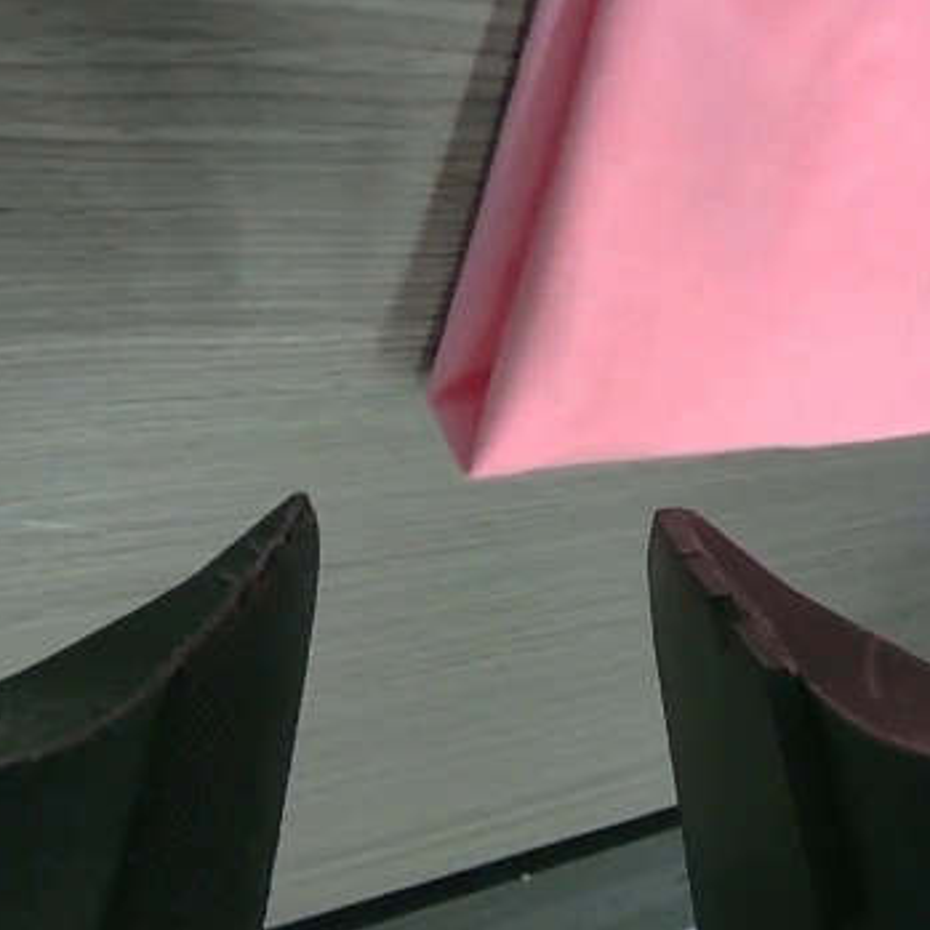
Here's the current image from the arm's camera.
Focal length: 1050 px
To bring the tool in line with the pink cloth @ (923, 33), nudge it right.
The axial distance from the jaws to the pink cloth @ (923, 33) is 3.0 inches.
